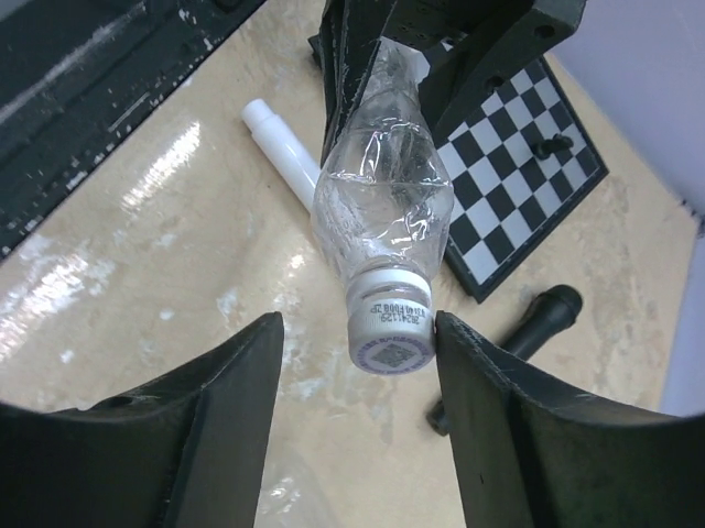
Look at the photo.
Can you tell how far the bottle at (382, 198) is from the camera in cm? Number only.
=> 16.7
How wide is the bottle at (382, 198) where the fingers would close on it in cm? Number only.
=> 5.6
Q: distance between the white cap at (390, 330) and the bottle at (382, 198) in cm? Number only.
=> 5.6
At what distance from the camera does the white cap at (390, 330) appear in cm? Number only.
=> 13.5
